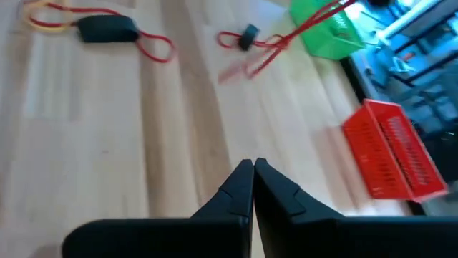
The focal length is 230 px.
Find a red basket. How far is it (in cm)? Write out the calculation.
Pixel: (401, 175)
Endpoints: (361, 107), (414, 200)
Size in the image = √((414 − 361)² + (200 − 107)²) = 107 px
True size ≈ 13.9 cm
Distance from the camera = focal length × true size ÷ size in the image = 230 × 13.9 ÷ 107 = 29.9 cm
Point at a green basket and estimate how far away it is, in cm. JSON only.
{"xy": [331, 39], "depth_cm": 40.0}
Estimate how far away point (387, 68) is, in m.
3.016
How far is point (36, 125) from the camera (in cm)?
17.6
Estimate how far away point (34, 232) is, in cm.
15.0
